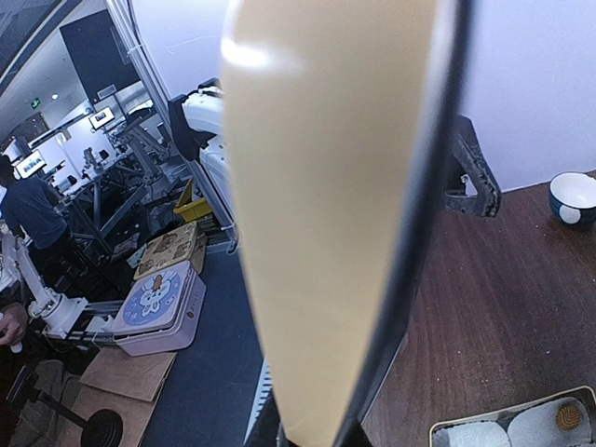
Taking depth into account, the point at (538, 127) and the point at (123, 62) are 99.0 cm apart.
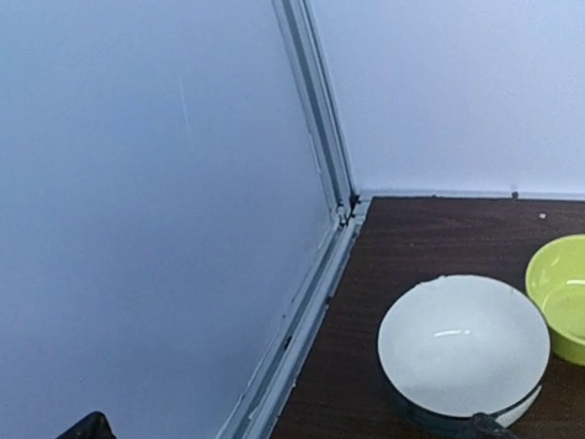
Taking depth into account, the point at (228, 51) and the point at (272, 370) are 28.9 cm apart.
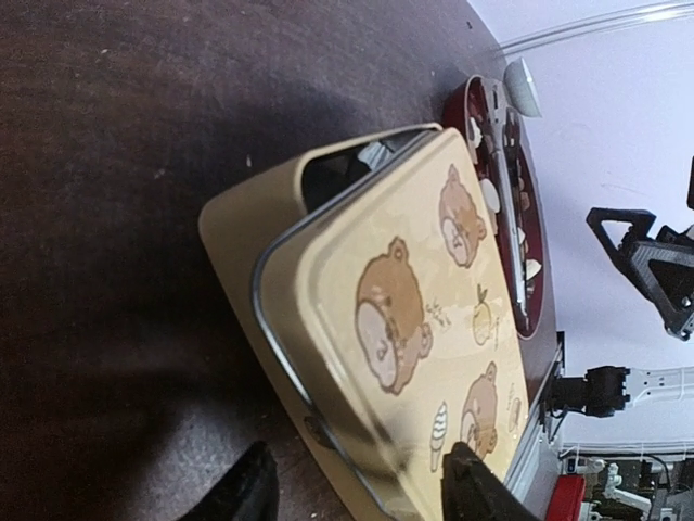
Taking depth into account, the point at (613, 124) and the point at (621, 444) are 75.4 cm apart.
